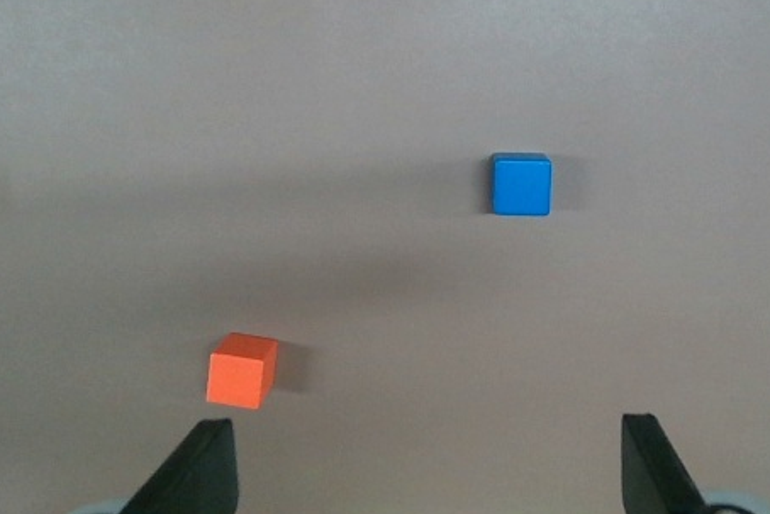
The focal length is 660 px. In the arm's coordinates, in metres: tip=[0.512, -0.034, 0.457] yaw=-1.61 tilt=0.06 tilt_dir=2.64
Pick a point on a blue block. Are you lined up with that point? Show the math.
Blue block: at (523, 175)
Going straight down, the gripper lands at: (468, 169)
Gap right in the image ~ 0.049 m
Gap up in the image ~ 0.002 m
Image right, in the arm's axes = (cos(yaw), sin(yaw)) = (cos(-1.61), sin(-1.61)) = (-0.039, -0.999)
Image up, in the arm's axes = (-sin(yaw), cos(yaw)) = (0.999, -0.039)
Move = gap right * image right + gap up * image up = 0.049 * (-0.039, -0.999) + 0.002 * (0.999, -0.039) = (0.000, -0.049) m
New position = tip + move = (0.512, -0.034) + (0.000, -0.049) = (0.512, -0.083) m
Length of the move = sqrt(0.000**2 + (-0.049)**2) = 0.049 m
Lined up (within 0.02 m)? 0.049 >= 0.02, so no
